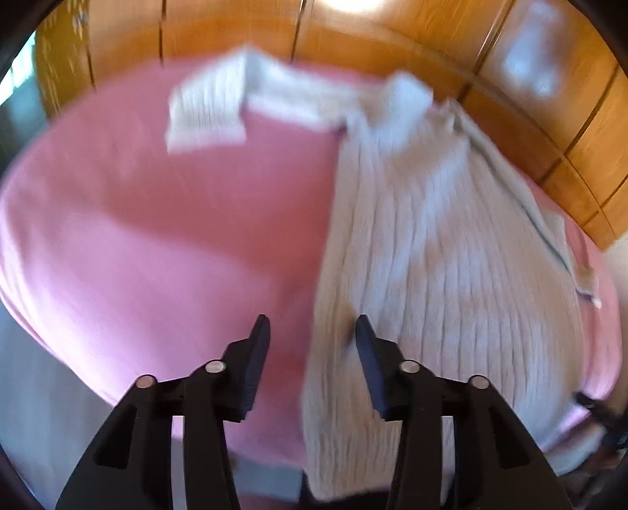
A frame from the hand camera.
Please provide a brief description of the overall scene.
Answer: A pale ribbed garment with long sleeves is spread out on a smooth, pink, fabric-like surface. Glossy wooden panelling is visible behind it, and black gripper fingers extend into view from the bottom of the image.
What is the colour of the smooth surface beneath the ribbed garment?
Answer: Pink
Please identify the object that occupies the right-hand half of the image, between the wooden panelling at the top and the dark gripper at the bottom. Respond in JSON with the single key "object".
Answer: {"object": "ribbed long-sleeved sweater"}
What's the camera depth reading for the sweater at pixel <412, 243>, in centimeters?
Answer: 15.7
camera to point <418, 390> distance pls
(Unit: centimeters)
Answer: 6.1
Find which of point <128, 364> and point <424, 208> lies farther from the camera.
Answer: point <424, 208>
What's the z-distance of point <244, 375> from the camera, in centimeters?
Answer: 7.1
